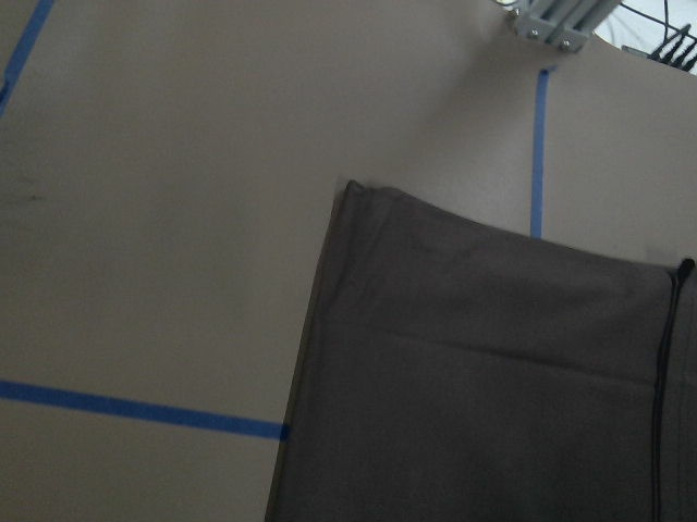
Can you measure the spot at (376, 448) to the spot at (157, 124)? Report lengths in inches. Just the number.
10
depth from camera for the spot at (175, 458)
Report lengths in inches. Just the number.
12
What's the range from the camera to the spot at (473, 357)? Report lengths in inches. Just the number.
14
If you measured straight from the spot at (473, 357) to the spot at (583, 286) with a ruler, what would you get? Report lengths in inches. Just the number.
4
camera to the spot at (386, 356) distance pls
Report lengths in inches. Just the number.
13
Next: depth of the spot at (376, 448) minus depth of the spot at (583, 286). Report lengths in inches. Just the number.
-3
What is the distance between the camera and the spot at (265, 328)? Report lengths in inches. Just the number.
13
